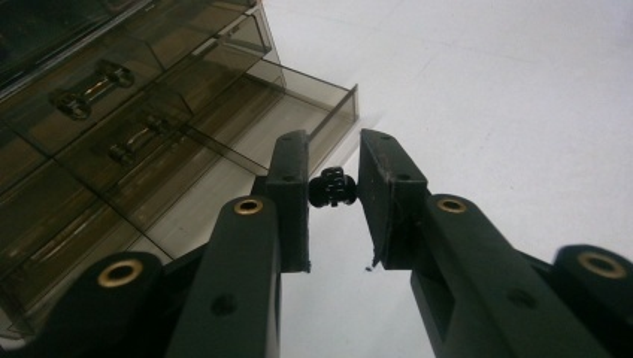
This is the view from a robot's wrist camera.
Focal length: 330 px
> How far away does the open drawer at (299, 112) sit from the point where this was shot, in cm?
Somewhere near 25 centimeters.
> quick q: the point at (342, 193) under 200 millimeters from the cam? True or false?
True.
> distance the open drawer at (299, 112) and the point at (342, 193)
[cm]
Just about 16 centimeters.
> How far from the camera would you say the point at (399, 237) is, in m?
The point at (399, 237) sits about 0.09 meters away.
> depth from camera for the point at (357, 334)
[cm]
Approximately 15 centimeters.
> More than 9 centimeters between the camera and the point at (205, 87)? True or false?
True.
